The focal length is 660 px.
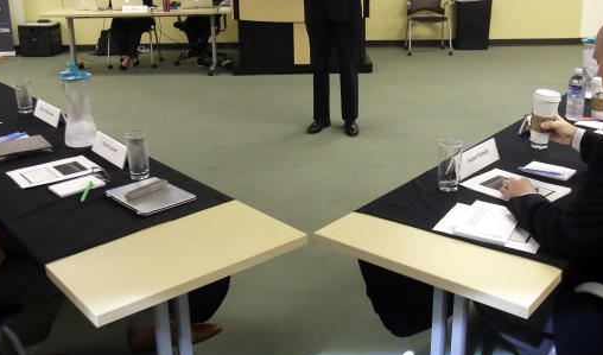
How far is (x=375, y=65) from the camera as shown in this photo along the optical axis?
7243mm

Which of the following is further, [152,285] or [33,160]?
[33,160]

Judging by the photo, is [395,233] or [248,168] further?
[248,168]

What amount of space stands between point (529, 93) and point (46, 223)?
5.12 meters

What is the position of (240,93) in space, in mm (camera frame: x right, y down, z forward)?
(-559, -774, 6056)

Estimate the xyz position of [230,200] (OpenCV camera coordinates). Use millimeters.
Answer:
(-207, 65, 1949)

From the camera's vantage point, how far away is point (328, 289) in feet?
8.98

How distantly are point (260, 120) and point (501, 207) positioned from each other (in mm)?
3473

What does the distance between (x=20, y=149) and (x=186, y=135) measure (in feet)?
8.29

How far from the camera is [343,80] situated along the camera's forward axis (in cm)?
461

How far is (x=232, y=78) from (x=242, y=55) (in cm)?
32

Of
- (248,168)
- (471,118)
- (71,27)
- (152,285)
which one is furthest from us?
(71,27)

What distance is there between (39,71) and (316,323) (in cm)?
580

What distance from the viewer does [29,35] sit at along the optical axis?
794cm

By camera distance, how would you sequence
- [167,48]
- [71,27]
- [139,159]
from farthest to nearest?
1. [167,48]
2. [71,27]
3. [139,159]

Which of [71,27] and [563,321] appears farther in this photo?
[71,27]

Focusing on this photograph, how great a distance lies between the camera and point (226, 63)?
23.8ft

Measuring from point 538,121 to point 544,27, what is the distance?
21.8 feet

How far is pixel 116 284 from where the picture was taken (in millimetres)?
1477

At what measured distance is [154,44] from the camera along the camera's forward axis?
8.35 meters

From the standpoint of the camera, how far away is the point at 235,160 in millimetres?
4244

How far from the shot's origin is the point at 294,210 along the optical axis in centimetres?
347

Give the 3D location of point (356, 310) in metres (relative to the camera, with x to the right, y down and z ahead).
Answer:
(0.21, 0.51, 2.58)
